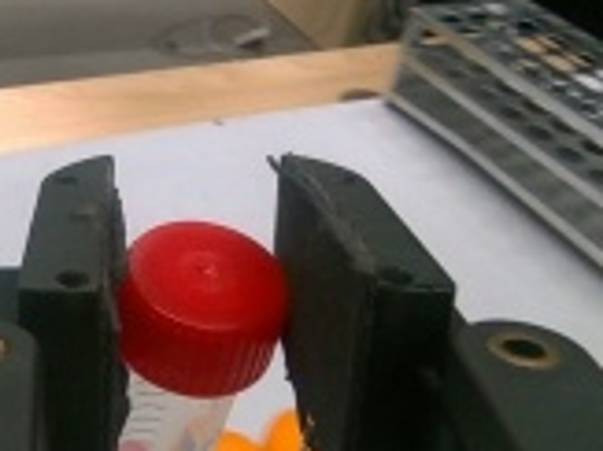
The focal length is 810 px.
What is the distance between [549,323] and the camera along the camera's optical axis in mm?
453

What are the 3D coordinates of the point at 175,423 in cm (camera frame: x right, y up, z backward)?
(-1.6, -2.5, -10.1)

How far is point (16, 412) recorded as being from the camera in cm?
6.1

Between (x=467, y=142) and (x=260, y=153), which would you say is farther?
(x=467, y=142)

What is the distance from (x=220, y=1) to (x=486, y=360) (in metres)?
2.396

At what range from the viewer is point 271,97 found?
0.607 m

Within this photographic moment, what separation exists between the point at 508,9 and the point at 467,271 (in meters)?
0.214

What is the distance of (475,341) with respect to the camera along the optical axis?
0.259 feet

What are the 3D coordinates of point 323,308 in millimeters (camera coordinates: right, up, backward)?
(2, -9, -92)

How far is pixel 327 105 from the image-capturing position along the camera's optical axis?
57.7 cm

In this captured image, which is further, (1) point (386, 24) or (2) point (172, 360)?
(1) point (386, 24)

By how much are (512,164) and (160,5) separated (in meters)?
1.905

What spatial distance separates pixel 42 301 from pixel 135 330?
0.022 m

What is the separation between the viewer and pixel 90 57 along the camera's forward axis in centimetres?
193.0

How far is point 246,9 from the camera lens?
7.723 ft

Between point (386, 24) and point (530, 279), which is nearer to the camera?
point (530, 279)

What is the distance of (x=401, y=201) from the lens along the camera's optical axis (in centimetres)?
50.5
